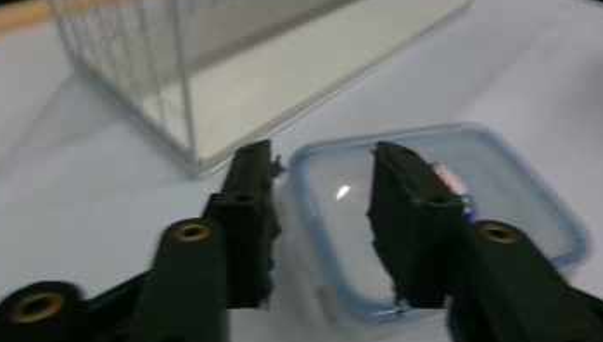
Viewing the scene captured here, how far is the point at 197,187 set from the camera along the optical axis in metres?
0.226

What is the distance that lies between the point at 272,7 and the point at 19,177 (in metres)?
0.260

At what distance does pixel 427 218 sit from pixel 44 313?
0.069 meters

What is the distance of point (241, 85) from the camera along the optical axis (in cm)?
27.5

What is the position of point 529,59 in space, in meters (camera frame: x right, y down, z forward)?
(0.228, -0.112, 0.378)

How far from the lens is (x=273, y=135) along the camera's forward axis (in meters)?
0.265

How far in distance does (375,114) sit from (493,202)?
104 millimetres

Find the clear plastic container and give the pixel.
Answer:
[507, 189]

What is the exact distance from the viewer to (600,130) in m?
0.310

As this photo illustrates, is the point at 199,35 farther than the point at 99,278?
Yes

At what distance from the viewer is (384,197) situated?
0.097m

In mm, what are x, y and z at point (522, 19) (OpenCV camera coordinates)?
(259, -178, 441)

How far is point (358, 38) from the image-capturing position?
0.342 meters

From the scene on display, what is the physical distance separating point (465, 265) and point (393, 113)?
9.40 inches

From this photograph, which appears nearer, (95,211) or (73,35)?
(95,211)

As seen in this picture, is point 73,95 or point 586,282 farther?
point 73,95

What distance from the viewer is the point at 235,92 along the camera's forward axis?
27.0 cm

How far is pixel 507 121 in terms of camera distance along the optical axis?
1.003 ft
